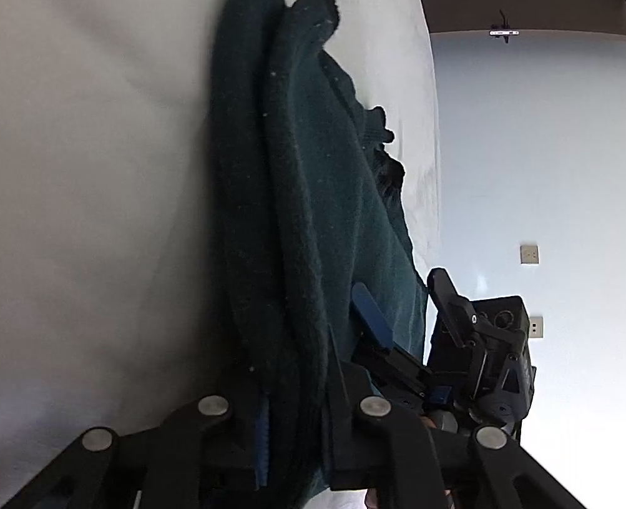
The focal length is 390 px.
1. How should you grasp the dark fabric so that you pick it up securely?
Pinch a raised fold and lift gently.
2. closer one? the point located at (10, 175) / the point at (273, 183)
the point located at (10, 175)
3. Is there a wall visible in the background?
Yes, a pale one.
4. So how far away from us is the point at (512, 162) in this picture, in meters?
1.635 metres
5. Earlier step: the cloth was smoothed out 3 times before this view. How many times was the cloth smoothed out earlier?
3 times
6. Depth reading at the point at (407, 103), in meters?
0.572 metres
7. Does the camera see the point at (513, 40) from a shorter distance than the point at (588, 210)? (Y/N)
N
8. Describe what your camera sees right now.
A dark green piece of fabric lies bunched on a pale cloth-covered surface, with black gripper parts in the foreground, another black device at the right and a light wall behind.
